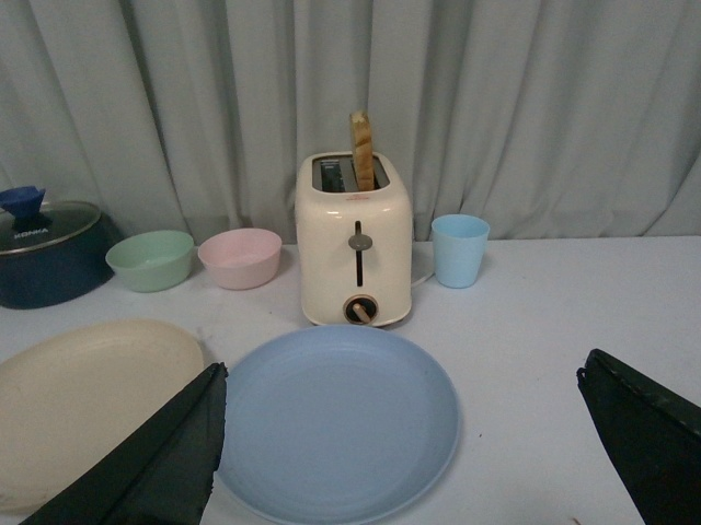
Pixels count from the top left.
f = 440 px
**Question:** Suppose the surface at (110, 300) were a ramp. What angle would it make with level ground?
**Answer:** 0°

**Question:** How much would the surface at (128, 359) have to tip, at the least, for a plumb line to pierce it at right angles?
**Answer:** 1°

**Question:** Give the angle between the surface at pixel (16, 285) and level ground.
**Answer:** 82°

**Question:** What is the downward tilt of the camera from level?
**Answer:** 29°

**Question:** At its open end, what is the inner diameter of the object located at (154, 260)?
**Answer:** 11 centimeters

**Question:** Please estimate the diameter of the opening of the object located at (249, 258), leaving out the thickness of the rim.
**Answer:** 11 centimeters

